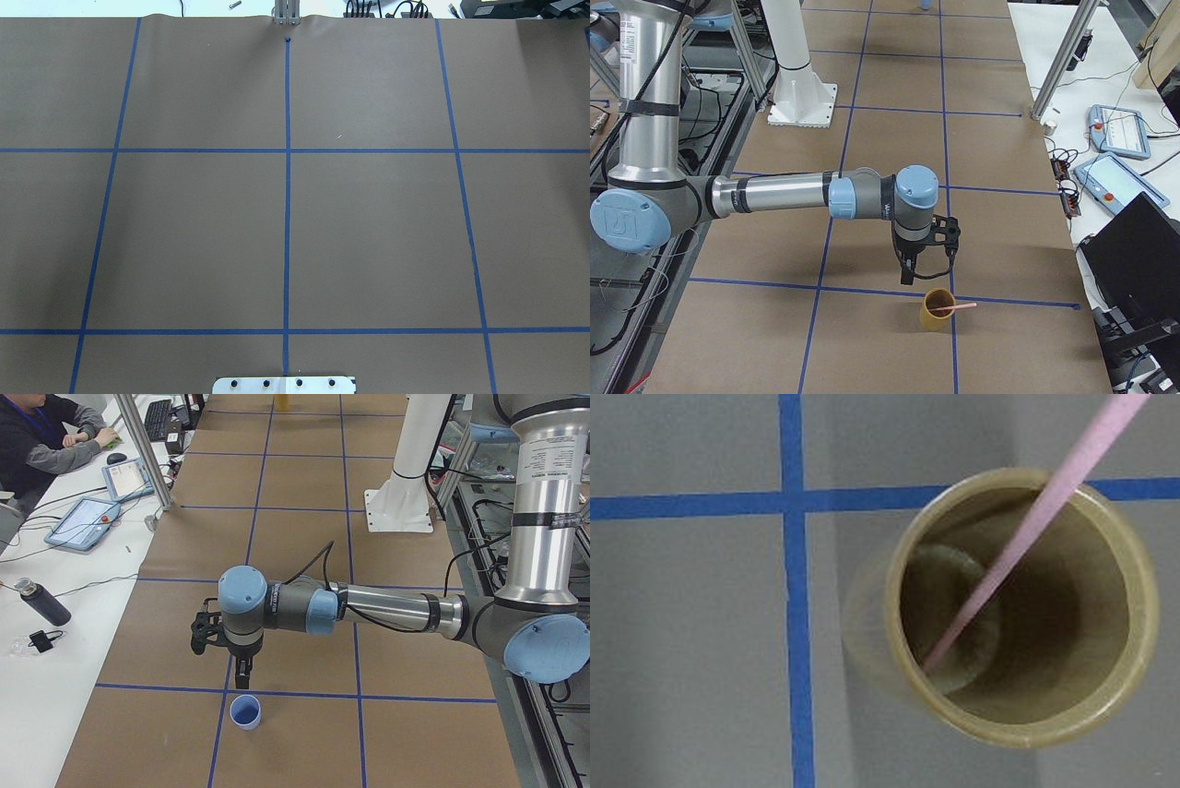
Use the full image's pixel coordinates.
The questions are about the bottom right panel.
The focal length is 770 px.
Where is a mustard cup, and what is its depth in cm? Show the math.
Pixel: (1099, 700)
Endpoints: (901, 538), (1141, 677)
Size in the image = √((1141 − 901)² + (677 − 538)²) = 277 px
Actual size ≈ 8.2 cm
Distance from the camera = focal length × actual size ÷ size in the image = 770 × 8.2 ÷ 277 = 22.8 cm
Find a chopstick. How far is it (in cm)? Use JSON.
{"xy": [1040, 516], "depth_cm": 22.6}
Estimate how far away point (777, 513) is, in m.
0.350
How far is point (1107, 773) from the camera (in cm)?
35.7
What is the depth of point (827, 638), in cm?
35.1
